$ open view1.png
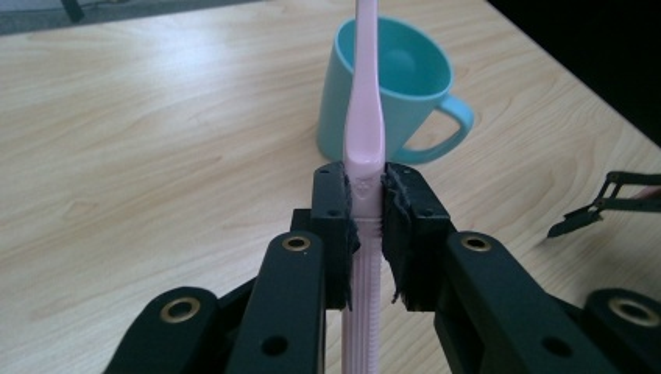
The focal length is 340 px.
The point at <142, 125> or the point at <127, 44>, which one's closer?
The point at <142, 125>
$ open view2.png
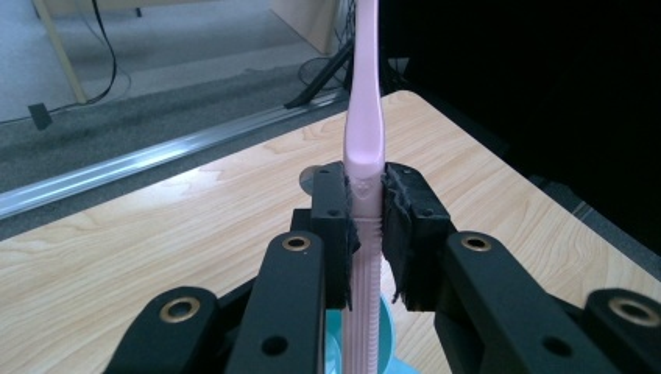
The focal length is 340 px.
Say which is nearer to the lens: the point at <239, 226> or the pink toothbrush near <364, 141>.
The pink toothbrush near <364, 141>
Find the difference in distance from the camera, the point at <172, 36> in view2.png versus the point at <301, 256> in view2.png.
About 63.8 inches
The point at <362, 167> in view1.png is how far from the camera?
About 3.8 inches
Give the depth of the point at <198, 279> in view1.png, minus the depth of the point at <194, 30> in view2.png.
-60.8 inches
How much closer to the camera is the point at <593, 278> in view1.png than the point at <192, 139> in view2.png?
36.9 inches
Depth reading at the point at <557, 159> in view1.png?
About 14.8 inches
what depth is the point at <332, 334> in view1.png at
About 8.8 inches
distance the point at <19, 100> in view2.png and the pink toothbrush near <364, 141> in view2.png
About 64.6 inches
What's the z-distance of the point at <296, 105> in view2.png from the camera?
About 58.9 inches
